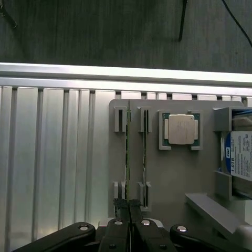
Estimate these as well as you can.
- Of the gray holder @ (175, 178) and the point at (106, 60), which sits deeper in the scene?
- The point at (106, 60)
- From this vantage point, how far off is the point at (46, 80) in mm? A rough figure will do.
- About 312 mm
- Measure the straight-line distance from the gray holder @ (175, 178) to the point at (196, 170). (in mm) A rough figure will do.
- About 34 mm
- dist the point at (106, 60) to the point at (125, 224) in mm? A rough figure will do.
- About 1139 mm
- What distance is the point at (196, 170) from the camera at in mm? A rough figure will do.
- About 315 mm
